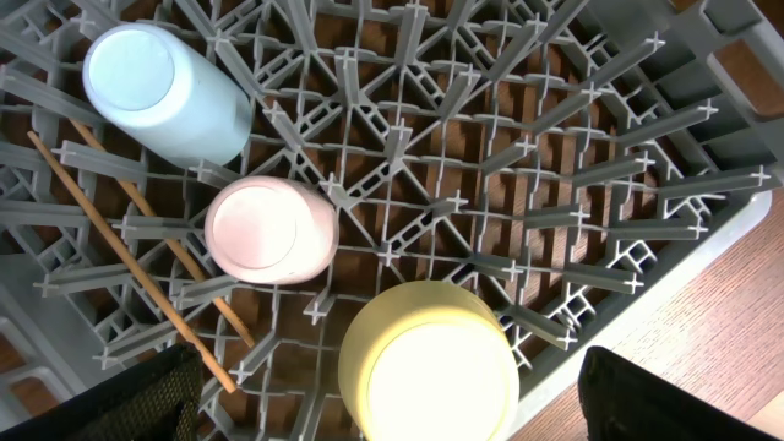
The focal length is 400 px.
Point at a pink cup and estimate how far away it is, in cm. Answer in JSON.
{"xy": [271, 226], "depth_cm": 21.0}
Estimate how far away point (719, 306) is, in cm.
34.3
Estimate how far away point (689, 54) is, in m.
0.293
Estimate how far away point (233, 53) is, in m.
0.245
